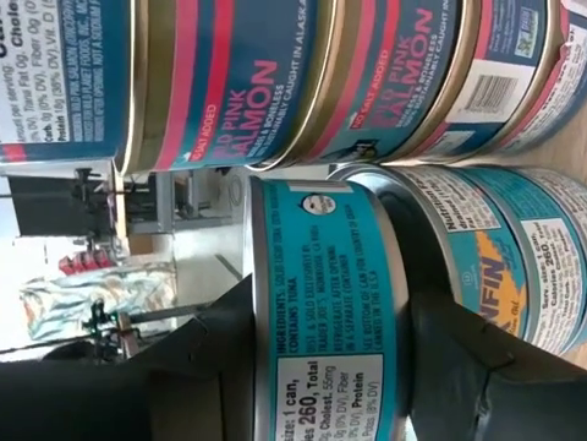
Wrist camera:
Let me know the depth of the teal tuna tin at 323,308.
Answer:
0.082 m
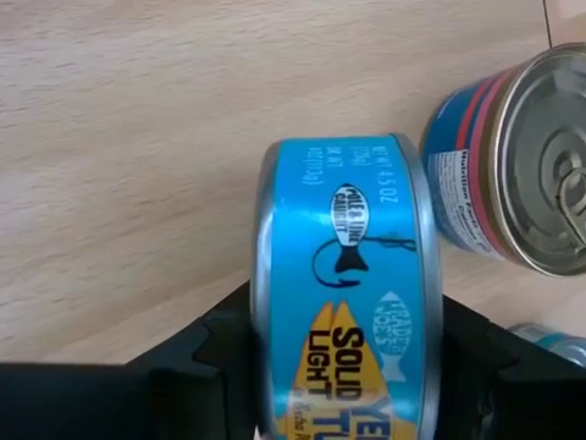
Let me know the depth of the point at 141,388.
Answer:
0.035 m
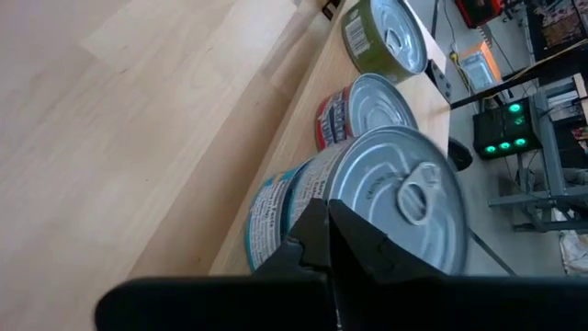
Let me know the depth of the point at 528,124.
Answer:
2.596 m
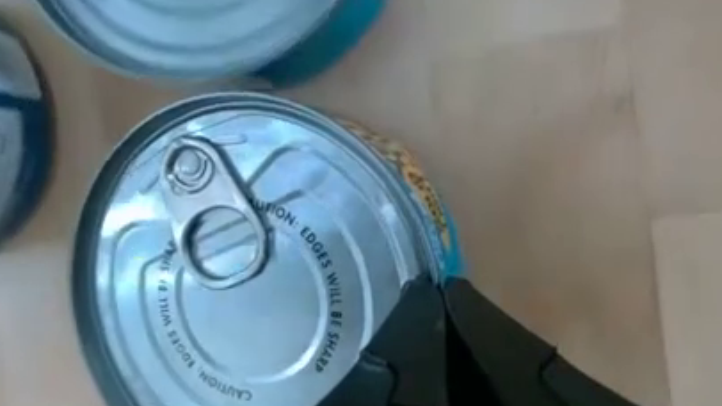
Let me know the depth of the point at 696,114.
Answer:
0.134 m
